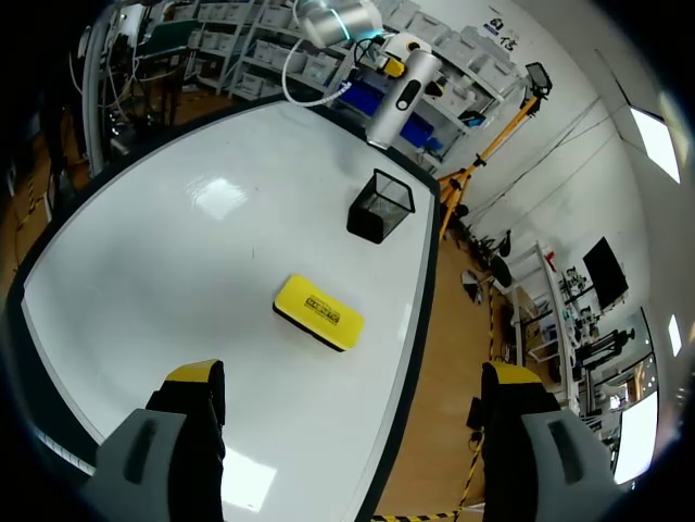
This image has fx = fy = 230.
farther-by the holder at pixel column 381, row 208 vs the eraser at pixel column 316, row 311:
3 inches.
farther-by the spot at pixel column 237, row 171 vs the spot at pixel column 342, row 318:
3 inches.
farther-by the spot at pixel column 519, row 159 vs the probe at pixel column 404, row 98:
57 inches.
farther-by the spot at pixel column 434, row 116 vs the spot at pixel column 311, row 295:
59 inches.
farther-by the spot at pixel column 452, row 245 vs the spot at pixel column 381, row 376:
76 inches.
Distance (the holder at pixel column 381, row 208, the probe at pixel column 404, row 98):
7 inches.
